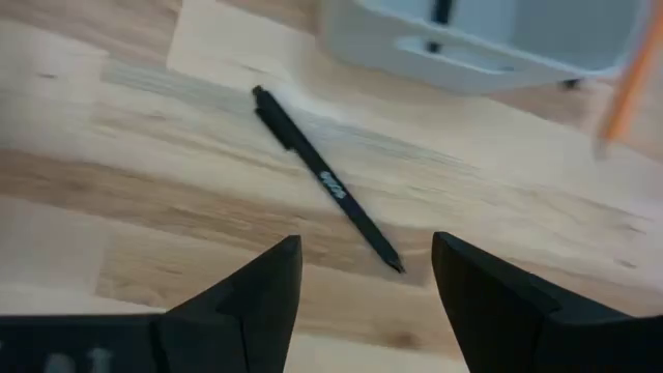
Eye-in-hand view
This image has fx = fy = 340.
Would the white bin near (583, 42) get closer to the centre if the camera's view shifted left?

no

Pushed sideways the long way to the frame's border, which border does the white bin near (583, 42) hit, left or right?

left

